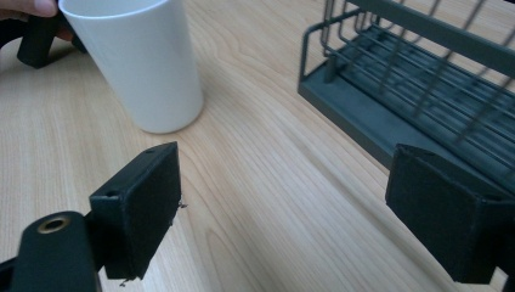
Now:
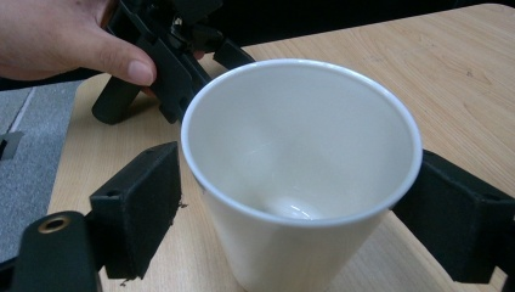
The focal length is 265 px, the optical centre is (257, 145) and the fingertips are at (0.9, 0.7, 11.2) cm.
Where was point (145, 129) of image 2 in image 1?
[67, 67]
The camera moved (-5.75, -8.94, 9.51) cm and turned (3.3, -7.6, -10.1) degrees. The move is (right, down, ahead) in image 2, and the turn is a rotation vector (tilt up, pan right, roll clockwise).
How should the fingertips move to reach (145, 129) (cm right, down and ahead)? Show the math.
In image 1: (67, 67)
Lens distortion: small
Corrected for the turn = (67, 67) rotated by (-3.3, 7.6, 10.1) degrees = (132, 62)
Shift in y = 62 - 129 = -67 px
Pixels from centre = 62 - 145 = -83 px
Depth = (focal length · move down - pixels from centre · move ahead) / shift = (265 · (-8.94) - (-83) · 9.51) / (-67) = (-2369.1 - (-789.33)) / (-67) = -1579.77 / (-67) = 23.6 cm
Right of the camera = (x - centre x) · depth / focal length = (145 - 257) · 23.6 / 265 = -10.0 cm
Down from the camera = (y - centre y) · depth / focal length = (129 - 145) · 23.6 / 265 = -1.4 cm
From the fingertips = (right, down, depth) - fingertips = (-10.0, -1.4, 23.6) - (0.9, 0.7, 11.2) = (-10.9, -2.1, 12.4) cm
If I closed now, would that point be between the fingertips? no
